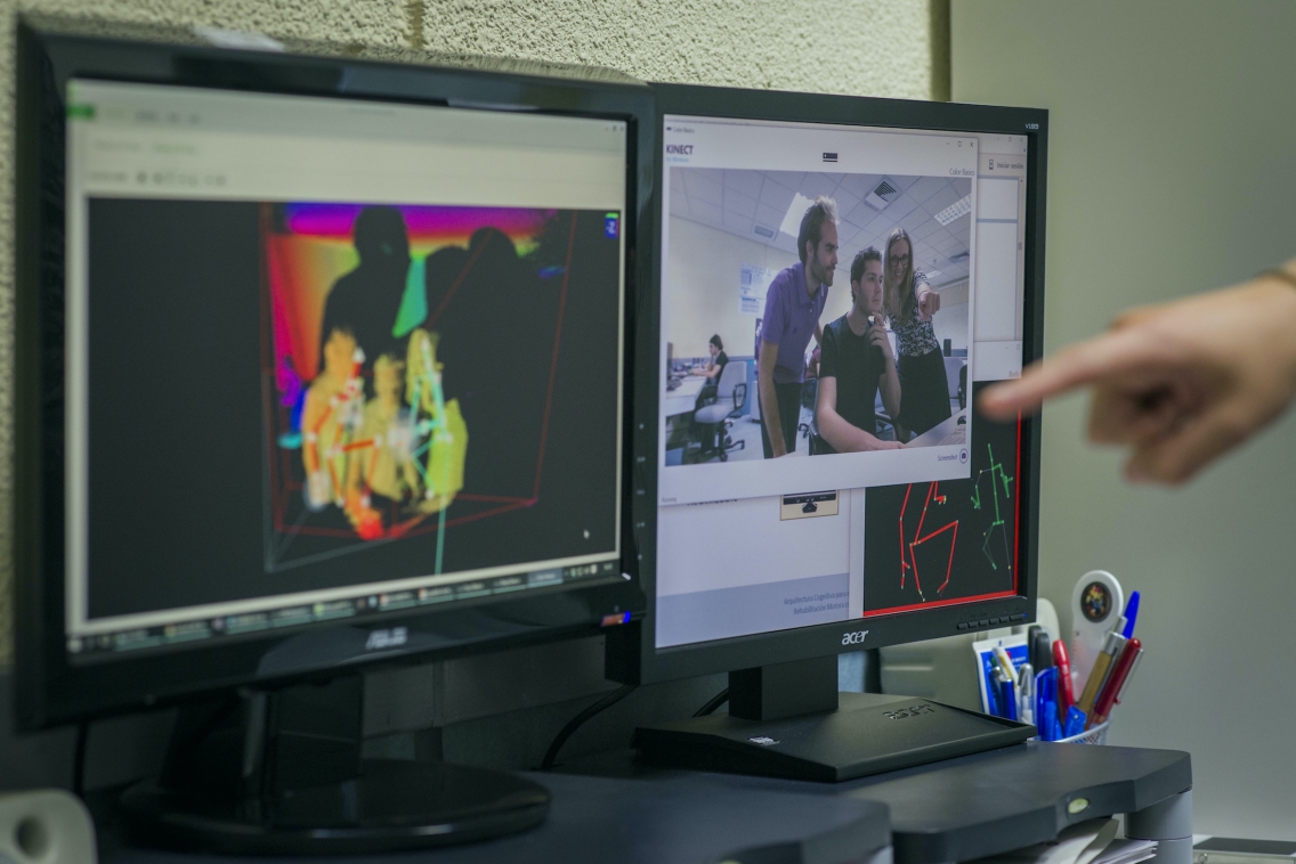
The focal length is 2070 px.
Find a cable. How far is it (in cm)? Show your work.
Pixel: (582, 719)
Opposite edges: (541, 763), (636, 684)
Size in pixels = √((636 - 541)² + (763 - 684)²) = 124 px
Physical size ≈ 7.5 cm
Distance from the camera = focal length × physical size / size in pixels = 2070 × 7.5 / 124 = 125.2 cm
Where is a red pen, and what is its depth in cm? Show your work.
Pixel: (1116, 681)
Opposite edges: (1093, 725), (1136, 637)
Size in pixels = √((1136 - 1093)² + (725 - 637)²) = 98 px
Physical size ≈ 6.5 cm
Distance from the camera = focal length × physical size / size in pixels = 2070 × 6.5 / 98 = 137.3 cm
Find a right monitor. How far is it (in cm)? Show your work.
Pixel: (835, 376)
Opposite edges: (803, 655), (871, 102)
Size in pixels = √((871 - 803)² + (655 - 102)²) = 557 px
Physical size ≈ 33.1 cm
Distance from the camera = focal length × physical size / size in pixels = 2070 × 33.1 / 557 = 123.0 cm
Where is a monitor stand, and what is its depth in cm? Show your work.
Pixel: (313, 784)
Opposite edges: (130, 788), (545, 804)
Size in pixels = √((545 - 130)² + (804 - 788)²) = 415 px
Physical size ≈ 20.6 cm
Distance from the camera = focal length × physical size / size in pixels = 2070 × 20.6 / 415 = 102.8 cm
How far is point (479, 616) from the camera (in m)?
1.062
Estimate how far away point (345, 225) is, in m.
1.005
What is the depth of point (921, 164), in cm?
125.4
